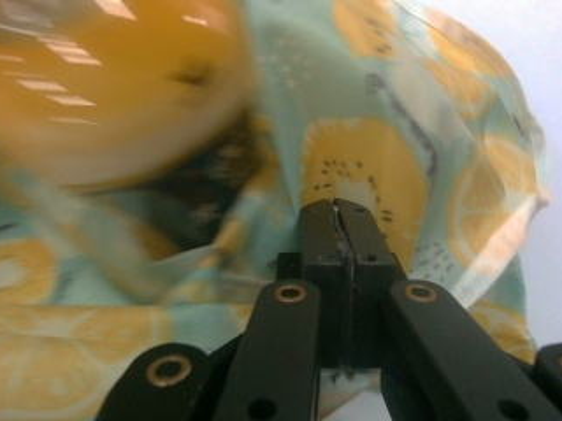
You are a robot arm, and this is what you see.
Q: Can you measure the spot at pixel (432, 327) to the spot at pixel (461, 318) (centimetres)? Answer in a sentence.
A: From the spot at pixel (432, 327) to the spot at pixel (461, 318) it is 0.6 centimetres.
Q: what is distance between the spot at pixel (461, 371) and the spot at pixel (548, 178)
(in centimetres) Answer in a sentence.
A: A straight line from the spot at pixel (461, 371) to the spot at pixel (548, 178) would be 17.9 centimetres long.
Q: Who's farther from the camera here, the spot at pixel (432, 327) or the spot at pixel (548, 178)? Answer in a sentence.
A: For the spot at pixel (432, 327) versus the spot at pixel (548, 178), the deeper object is the spot at pixel (548, 178).
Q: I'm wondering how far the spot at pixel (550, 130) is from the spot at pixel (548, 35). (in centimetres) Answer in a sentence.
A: The segment joining the spot at pixel (548, 35) and the spot at pixel (550, 130) has a length of 7.2 centimetres.
